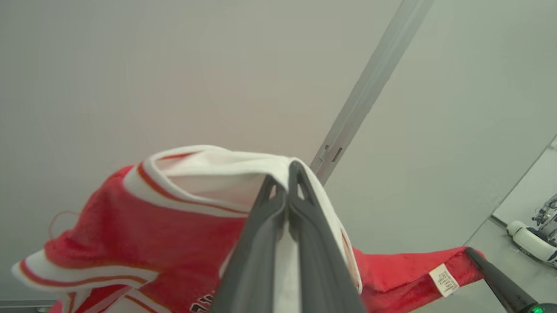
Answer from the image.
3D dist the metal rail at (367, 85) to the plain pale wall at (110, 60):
39.6cm.
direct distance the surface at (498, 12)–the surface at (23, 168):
86.2cm.
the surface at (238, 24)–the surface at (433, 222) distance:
81.1cm.
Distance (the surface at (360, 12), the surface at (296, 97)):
16.0cm.
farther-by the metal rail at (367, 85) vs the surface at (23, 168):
14.9cm.
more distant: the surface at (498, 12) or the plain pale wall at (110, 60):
The surface at (498, 12).
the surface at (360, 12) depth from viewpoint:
36.6cm.
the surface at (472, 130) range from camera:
62.7cm.
